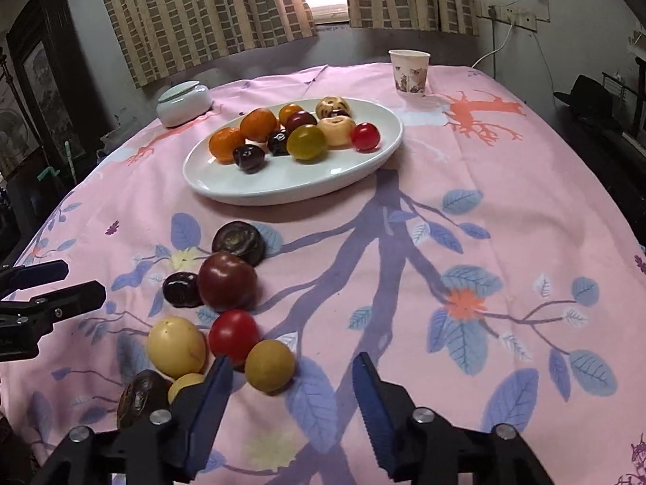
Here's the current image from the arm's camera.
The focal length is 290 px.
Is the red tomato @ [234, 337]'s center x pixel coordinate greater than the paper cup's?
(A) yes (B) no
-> (B)
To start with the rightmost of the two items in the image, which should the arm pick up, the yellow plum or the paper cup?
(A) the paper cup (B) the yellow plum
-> (A)
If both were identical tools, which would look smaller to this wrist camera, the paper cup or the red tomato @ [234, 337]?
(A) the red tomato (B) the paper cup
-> (B)
